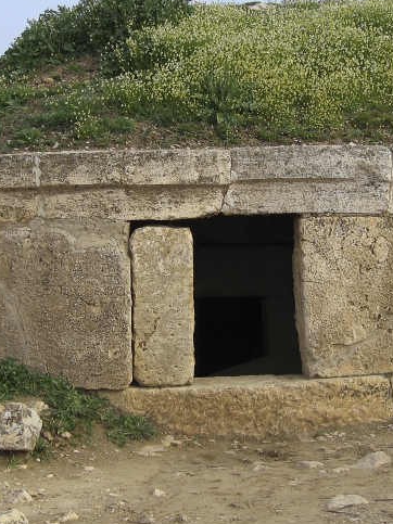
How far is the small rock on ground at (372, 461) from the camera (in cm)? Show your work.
Opposite edges: (354, 465), (389, 456)
Real size ≈ 22.2 cm
Size in pixels = √((389 - 354)² + (465 - 456)²) = 36 px
Focal length ≈ 880 px
Distance = focal length · real size / size in pixels = 880 · 22.2 / 36 = 542.7 cm
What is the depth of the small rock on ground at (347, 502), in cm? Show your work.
Opposite edges: (325, 508), (368, 501)
Real size ≈ 23.2 cm
Size in pixels = √((368 - 325)² + (508 - 501)²) = 44 px
Distance = focal length · real size / size in pixels = 880 · 23.2 / 44 = 464.0 cm
